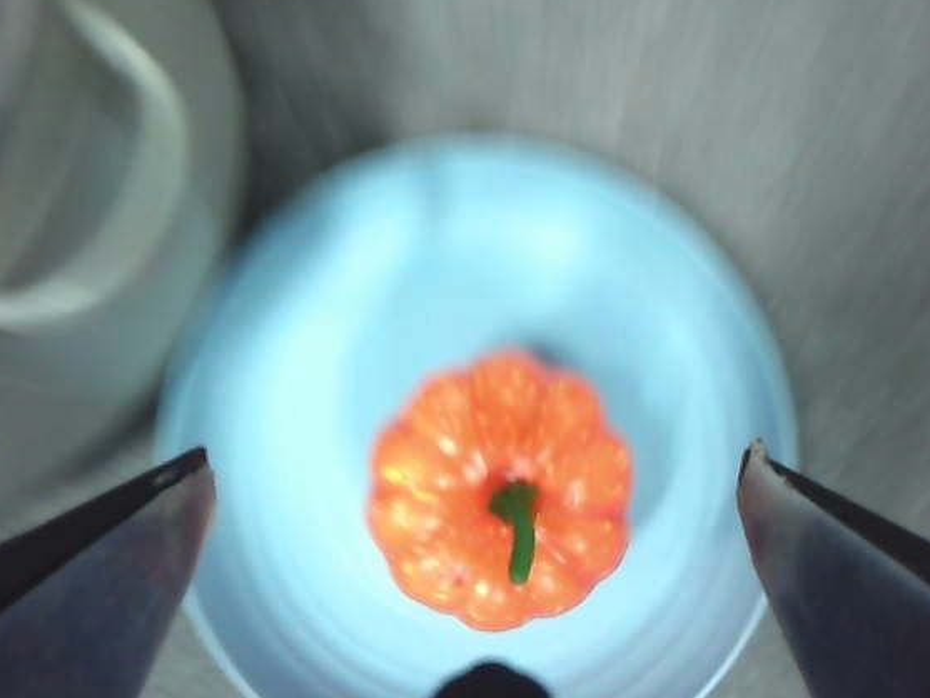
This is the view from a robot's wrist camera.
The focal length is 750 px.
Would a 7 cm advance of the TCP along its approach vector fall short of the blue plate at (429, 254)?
yes
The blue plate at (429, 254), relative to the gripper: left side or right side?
left
